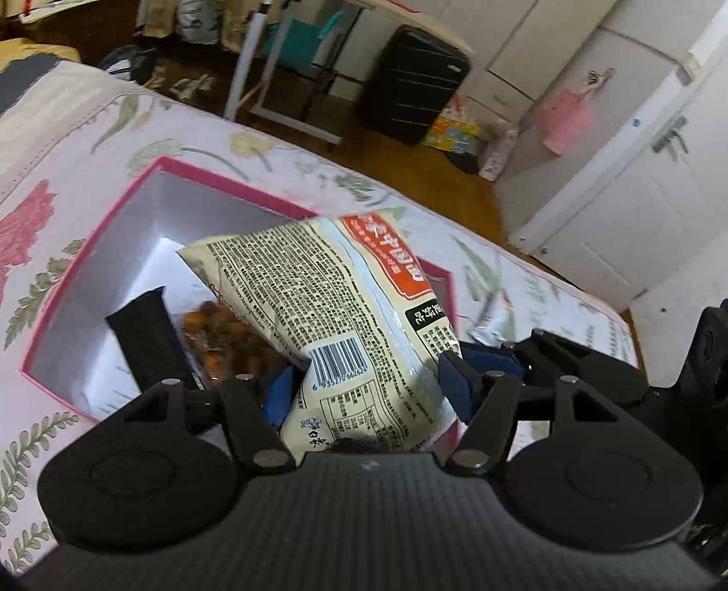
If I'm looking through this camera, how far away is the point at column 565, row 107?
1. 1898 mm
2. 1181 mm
2
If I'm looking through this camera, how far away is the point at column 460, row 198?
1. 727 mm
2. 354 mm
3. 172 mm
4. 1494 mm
4
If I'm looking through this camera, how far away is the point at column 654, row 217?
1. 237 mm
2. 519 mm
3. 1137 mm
3
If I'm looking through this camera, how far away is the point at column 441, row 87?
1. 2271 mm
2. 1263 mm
2
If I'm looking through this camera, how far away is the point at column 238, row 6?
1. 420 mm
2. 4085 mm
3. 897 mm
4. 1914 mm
3
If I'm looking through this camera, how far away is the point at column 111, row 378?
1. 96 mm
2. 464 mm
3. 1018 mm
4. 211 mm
4
